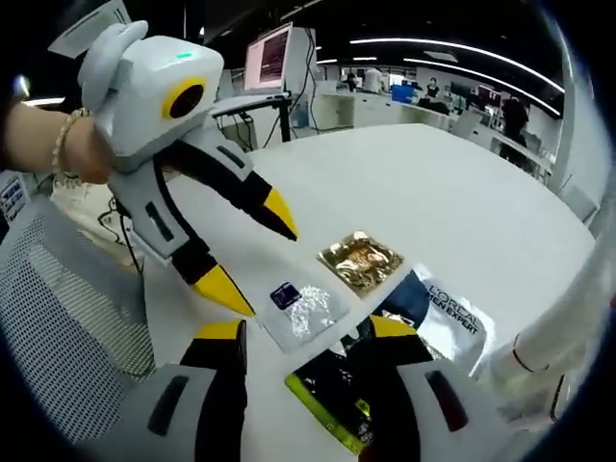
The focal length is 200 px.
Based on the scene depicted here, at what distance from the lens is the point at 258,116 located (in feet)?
5.640

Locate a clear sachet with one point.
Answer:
(300,306)

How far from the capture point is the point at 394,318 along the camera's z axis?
142mm

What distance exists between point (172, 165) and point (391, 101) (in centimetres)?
270.0

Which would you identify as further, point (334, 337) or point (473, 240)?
point (473, 240)

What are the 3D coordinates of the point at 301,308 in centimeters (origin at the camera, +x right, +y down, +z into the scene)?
(-0.3, 6.3, 16.0)

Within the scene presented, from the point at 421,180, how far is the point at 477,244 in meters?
0.172

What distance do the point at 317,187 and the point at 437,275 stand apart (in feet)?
0.703

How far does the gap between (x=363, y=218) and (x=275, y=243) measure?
0.112 metres

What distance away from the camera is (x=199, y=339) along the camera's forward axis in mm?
75

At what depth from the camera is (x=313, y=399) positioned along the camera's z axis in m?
0.101

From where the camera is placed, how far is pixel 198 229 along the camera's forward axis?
0.250 metres

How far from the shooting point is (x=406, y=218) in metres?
0.243

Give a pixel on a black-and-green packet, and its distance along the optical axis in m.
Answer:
(332, 395), 0.103 m

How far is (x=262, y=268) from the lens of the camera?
7.71 inches

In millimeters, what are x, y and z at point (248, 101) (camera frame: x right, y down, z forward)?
(-161, -369, 478)

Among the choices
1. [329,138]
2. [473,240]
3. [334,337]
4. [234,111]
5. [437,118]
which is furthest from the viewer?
[437,118]

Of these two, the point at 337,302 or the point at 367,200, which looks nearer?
the point at 337,302

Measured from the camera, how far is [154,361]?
114 millimetres
